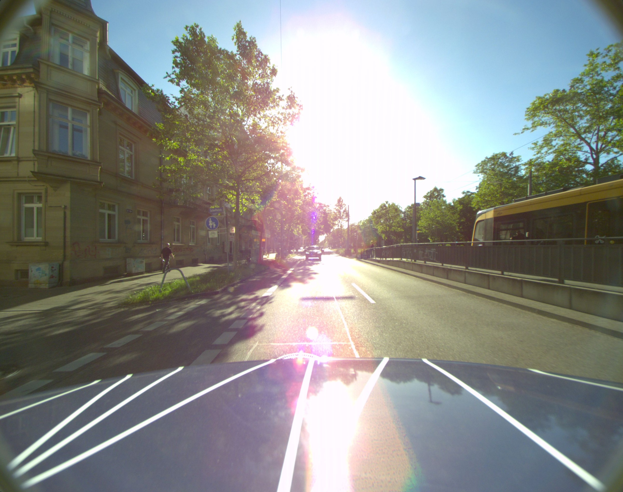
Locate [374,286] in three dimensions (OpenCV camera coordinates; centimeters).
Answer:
(240, 147, 851)

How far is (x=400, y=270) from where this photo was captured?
12.6 metres

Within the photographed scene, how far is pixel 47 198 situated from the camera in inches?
343

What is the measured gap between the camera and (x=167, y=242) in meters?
14.3

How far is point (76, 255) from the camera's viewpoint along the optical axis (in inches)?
356

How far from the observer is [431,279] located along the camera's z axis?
9158 millimetres

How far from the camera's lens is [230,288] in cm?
868

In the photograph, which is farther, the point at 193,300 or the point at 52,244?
the point at 52,244

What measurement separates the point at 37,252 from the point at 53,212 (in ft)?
5.79

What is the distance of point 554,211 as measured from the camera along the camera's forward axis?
8.09 metres

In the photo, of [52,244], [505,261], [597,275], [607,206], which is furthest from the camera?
[52,244]

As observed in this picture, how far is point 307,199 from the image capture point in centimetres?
3388

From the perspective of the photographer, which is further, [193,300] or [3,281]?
[3,281]

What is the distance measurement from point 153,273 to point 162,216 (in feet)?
11.9

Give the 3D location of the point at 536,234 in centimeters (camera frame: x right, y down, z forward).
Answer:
(1135, -70, 1107)

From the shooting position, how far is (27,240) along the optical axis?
9.04 metres

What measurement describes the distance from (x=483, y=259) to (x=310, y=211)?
26.3 meters

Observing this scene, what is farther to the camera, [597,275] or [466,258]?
[466,258]

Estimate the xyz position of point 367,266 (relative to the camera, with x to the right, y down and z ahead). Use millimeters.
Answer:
(4040, 1344, 16061)

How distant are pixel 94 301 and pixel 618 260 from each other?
12919 mm

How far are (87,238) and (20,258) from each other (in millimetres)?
2288

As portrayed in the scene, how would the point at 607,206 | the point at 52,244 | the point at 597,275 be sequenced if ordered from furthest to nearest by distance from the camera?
the point at 52,244 → the point at 607,206 → the point at 597,275

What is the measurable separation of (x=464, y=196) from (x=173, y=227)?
67483 millimetres
